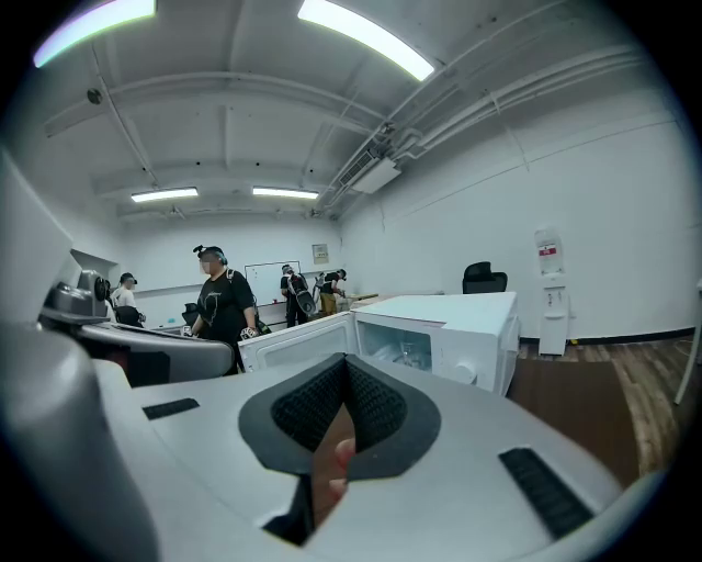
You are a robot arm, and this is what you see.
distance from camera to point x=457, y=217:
212 cm
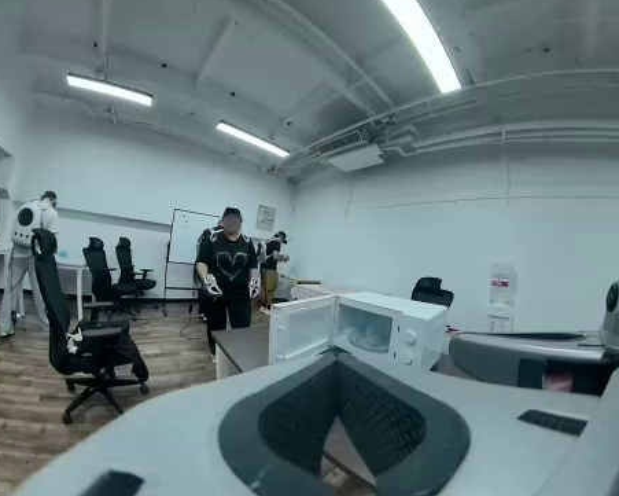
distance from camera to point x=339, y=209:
406 cm
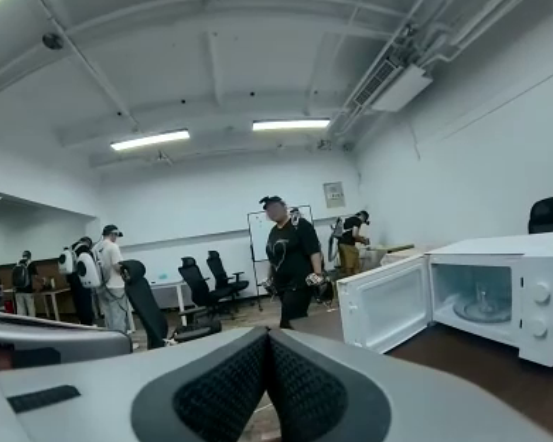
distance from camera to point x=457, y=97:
209 cm
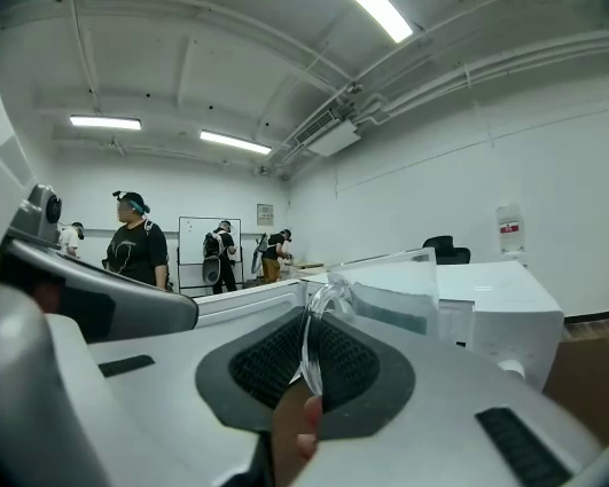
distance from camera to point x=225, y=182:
371 cm
